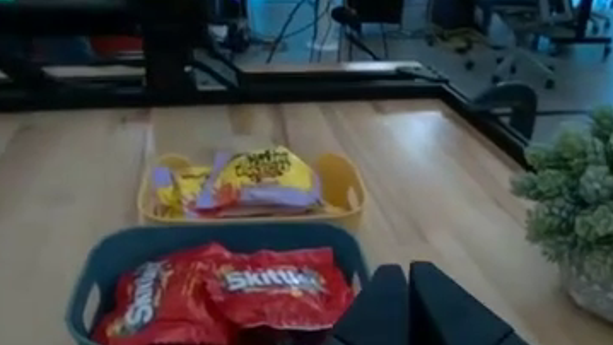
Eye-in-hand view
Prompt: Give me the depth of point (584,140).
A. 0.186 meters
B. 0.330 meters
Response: B. 0.330 meters

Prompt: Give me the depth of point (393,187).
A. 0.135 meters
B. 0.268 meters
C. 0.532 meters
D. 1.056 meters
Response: C. 0.532 meters

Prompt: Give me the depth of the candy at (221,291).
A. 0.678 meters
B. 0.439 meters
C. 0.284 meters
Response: C. 0.284 meters

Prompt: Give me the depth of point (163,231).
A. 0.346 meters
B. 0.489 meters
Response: A. 0.346 meters

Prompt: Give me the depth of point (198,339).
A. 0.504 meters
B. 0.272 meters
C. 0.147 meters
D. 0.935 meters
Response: B. 0.272 meters

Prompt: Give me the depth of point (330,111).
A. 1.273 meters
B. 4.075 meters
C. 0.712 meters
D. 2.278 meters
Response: C. 0.712 meters

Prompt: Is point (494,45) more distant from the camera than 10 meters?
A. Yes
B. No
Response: B. No

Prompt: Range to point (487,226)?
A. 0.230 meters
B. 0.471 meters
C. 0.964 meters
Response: B. 0.471 meters

